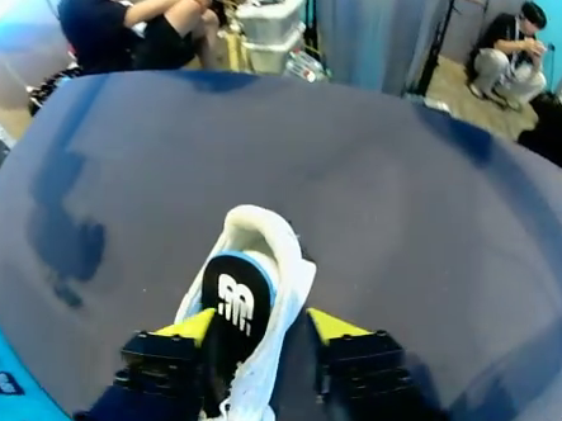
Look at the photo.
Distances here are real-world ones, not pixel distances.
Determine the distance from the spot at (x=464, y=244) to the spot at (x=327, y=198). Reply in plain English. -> Looks like 18.9 cm.
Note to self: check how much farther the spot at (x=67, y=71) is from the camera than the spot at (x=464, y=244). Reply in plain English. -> Around 60.0 cm, I think.
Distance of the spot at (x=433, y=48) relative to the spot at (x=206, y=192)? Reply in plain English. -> Approximately 76.6 cm.
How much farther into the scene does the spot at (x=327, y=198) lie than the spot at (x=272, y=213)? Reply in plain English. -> Estimated 13.0 cm.
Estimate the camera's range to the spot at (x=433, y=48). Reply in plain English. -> It's about 59.8 cm away.
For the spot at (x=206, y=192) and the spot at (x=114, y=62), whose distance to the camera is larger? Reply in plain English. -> The spot at (x=114, y=62), I'd say.
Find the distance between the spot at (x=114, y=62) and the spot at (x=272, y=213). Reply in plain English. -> roughly 116.9 cm
